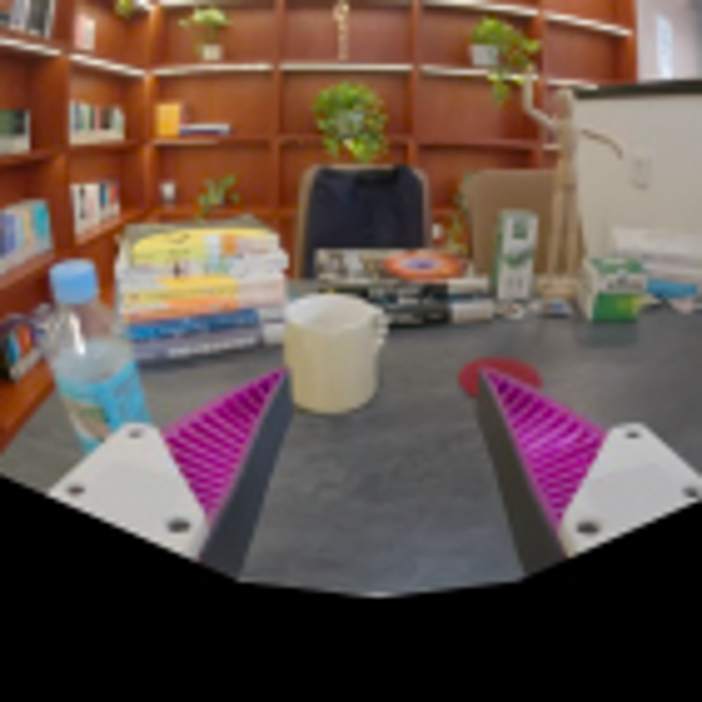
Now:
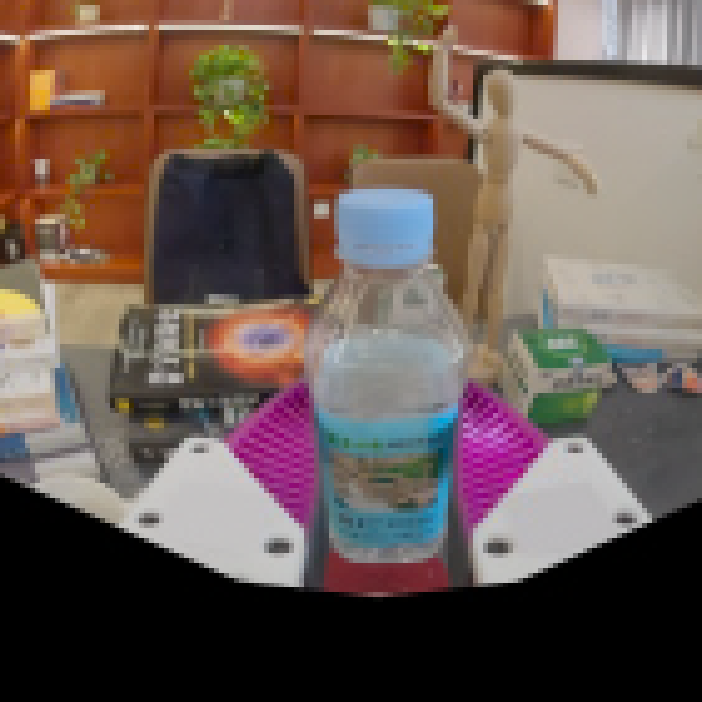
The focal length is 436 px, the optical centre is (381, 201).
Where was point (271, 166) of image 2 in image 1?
[404, 176]
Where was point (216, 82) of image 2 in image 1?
[337, 115]
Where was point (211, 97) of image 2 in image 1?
[334, 128]
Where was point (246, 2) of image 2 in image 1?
[359, 44]
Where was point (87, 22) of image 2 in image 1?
[211, 60]
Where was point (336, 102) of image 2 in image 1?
[444, 132]
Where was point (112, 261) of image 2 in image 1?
hidden
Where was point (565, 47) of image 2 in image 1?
[646, 71]
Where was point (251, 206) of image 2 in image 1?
[388, 206]
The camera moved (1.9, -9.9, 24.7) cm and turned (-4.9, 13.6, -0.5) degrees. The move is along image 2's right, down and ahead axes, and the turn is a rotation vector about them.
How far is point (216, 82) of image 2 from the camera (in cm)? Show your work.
In image 1: (337, 115)
Lens distortion: too large to triangulate
Depth by eye ≈ 198.3 cm
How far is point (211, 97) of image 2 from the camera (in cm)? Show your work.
In image 1: (334, 128)
Lens distortion: too large to triangulate
Depth by eye ≈ 199.1 cm
